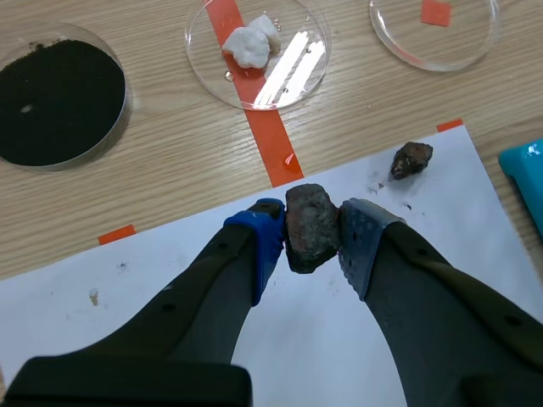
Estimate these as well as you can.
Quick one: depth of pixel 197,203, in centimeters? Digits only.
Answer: 18.9
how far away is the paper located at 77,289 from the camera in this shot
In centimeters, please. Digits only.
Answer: 17.3
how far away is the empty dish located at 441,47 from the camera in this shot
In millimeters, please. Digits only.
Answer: 226
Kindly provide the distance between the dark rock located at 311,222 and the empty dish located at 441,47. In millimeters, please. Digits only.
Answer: 178
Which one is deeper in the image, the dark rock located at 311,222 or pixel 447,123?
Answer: pixel 447,123
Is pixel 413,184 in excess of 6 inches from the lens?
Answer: yes
